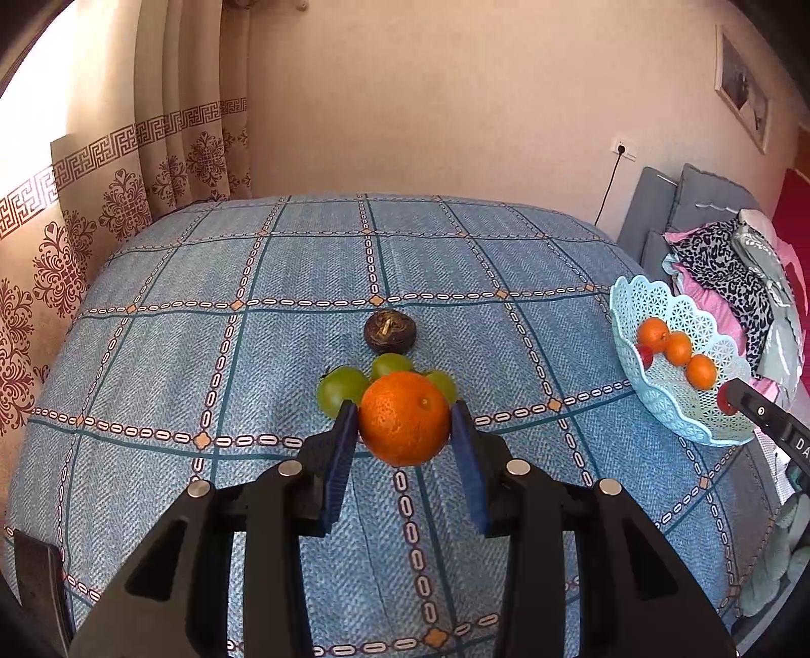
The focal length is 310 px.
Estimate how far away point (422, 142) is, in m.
0.948
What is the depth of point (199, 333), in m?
0.218
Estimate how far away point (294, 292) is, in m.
0.268
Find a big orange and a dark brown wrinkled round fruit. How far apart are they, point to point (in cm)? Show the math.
Big orange: pixel (403, 416), depth ≈ 10.8 cm
Dark brown wrinkled round fruit: pixel (389, 330), depth ≈ 22.4 cm
Offset across the image ≈ 3.3 cm
Depth offset = 22.4 - 10.8 = 11.6 cm
Straight-line distance = √(offset across the image² + depth offset²) = √(3.3² + 11.6²) = 12.1 cm
